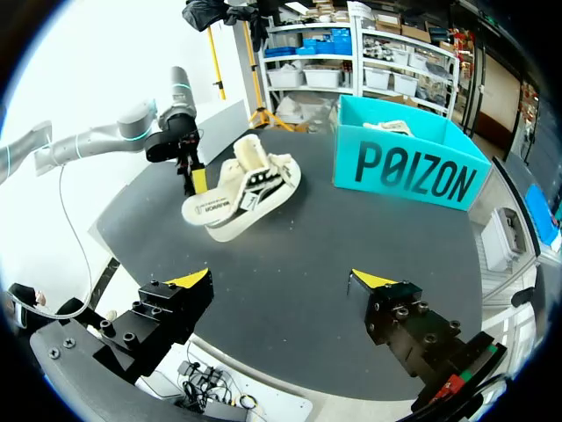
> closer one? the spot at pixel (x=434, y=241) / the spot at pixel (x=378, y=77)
The spot at pixel (x=434, y=241)
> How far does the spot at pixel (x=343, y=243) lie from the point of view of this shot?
32.1 cm
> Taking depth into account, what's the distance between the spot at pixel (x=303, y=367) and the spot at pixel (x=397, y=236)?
28.4 cm
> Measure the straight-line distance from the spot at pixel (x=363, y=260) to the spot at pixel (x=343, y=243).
4.8 cm
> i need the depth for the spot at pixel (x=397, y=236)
31.1 cm
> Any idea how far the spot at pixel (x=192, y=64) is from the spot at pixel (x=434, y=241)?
224.1 cm
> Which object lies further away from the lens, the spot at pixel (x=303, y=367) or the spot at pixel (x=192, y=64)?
The spot at pixel (x=192, y=64)
